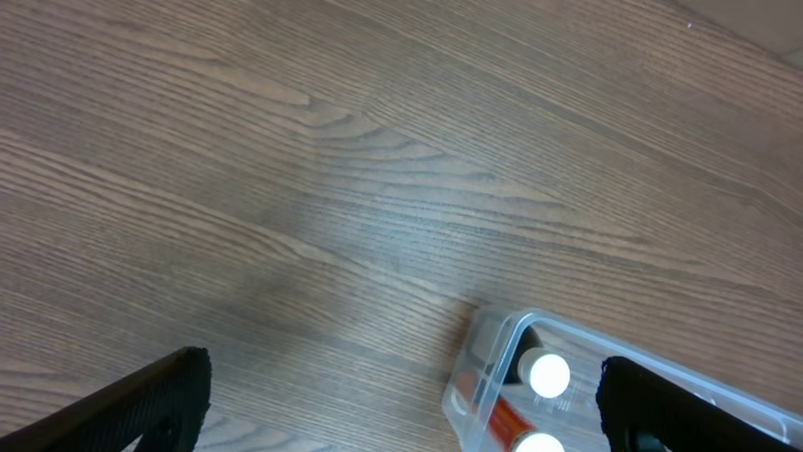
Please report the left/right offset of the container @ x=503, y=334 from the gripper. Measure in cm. 8.0 centimetres to the right
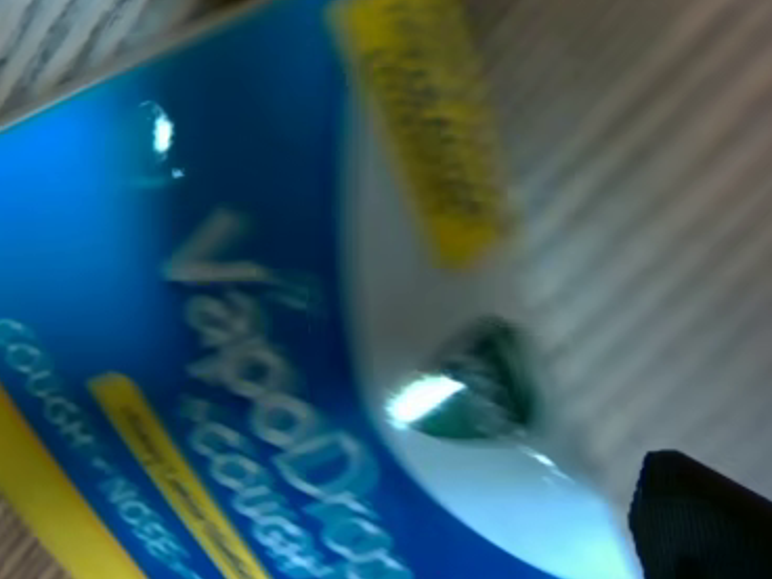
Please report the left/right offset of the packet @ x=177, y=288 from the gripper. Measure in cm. 1.5 centimetres to the left
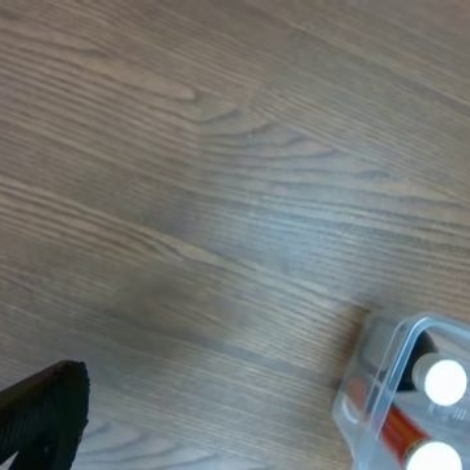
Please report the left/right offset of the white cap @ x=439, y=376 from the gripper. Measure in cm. 9.8 centimetres to the right
